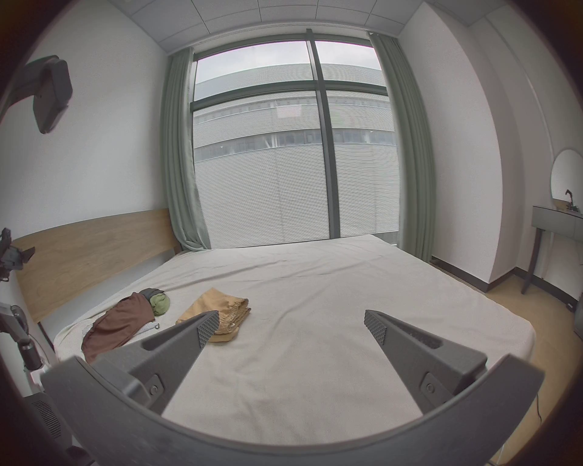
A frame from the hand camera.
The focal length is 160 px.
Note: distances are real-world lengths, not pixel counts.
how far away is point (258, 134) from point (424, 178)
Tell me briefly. Around 5.7 ft, point to point.
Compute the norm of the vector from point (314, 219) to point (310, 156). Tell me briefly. I get 2.1 ft.
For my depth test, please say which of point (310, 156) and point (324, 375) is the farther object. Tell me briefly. Point (310, 156) lies farther out.
